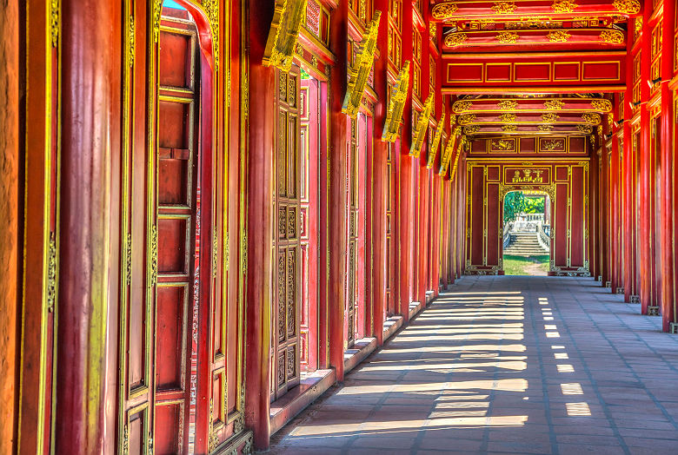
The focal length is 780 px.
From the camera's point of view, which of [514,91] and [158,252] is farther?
[514,91]

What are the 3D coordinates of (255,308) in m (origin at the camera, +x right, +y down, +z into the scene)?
(-0.46, 0.45, 4.30)

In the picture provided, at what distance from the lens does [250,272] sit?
169 inches

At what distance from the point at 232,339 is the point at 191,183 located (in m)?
0.90

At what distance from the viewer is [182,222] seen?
12.0 ft

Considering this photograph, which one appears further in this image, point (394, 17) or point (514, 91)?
point (514, 91)

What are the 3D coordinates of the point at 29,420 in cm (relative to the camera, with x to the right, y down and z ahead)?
(-90, 56, 228)

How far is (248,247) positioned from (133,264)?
1452 mm

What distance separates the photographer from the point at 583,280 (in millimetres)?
20156

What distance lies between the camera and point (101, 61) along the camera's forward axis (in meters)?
2.48

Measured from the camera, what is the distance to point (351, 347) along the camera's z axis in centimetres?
755

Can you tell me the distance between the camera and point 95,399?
8.10 feet

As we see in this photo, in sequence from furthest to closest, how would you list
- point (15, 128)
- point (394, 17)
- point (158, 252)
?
point (394, 17)
point (158, 252)
point (15, 128)

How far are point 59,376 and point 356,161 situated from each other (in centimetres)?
579

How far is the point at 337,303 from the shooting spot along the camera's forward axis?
6.29m

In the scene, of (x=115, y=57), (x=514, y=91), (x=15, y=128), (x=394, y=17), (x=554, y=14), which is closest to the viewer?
(x=15, y=128)

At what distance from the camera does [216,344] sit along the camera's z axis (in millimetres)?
3863

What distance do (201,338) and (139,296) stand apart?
804mm

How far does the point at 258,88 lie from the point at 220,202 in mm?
762

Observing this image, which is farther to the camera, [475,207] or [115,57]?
[475,207]

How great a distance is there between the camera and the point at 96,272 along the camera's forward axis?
8.09 feet

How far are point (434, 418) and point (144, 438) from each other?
8.97 feet

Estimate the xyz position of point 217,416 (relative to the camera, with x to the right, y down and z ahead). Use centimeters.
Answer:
(-60, 94, 389)
